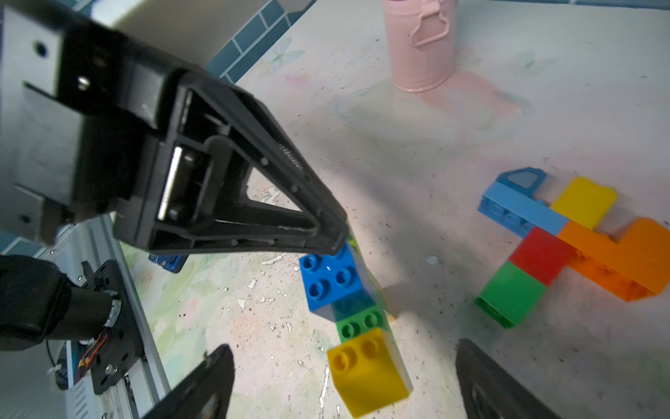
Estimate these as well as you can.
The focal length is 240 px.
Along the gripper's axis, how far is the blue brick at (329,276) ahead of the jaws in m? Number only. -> 0.036
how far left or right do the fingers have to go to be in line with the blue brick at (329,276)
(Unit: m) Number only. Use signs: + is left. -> 0.006
